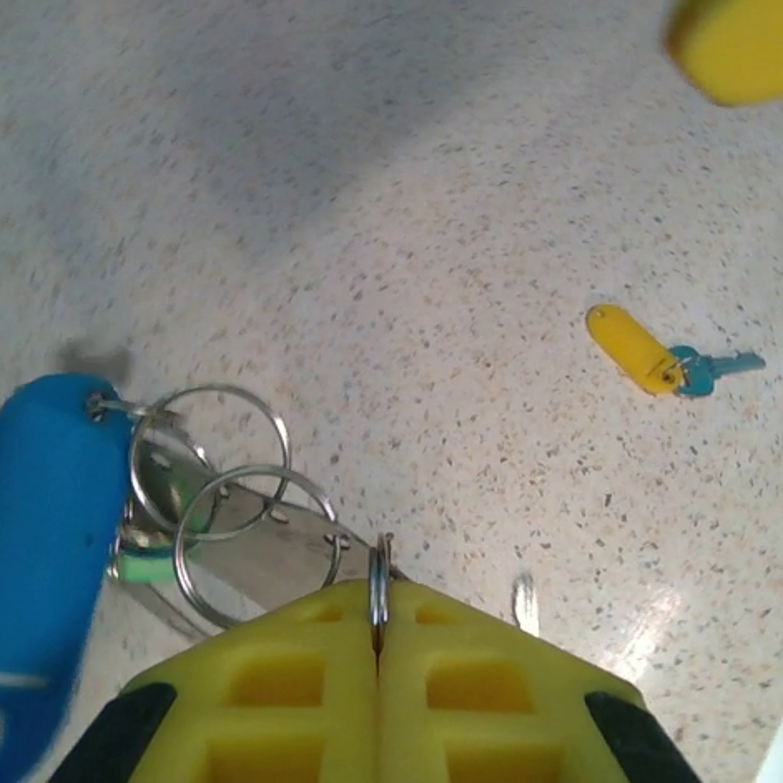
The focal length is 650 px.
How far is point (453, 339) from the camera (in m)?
0.271
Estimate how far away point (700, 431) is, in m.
0.276
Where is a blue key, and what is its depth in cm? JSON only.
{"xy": [700, 368], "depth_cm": 28.5}
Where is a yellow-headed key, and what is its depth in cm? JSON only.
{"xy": [645, 359], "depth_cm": 28.1}
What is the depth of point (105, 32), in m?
0.298
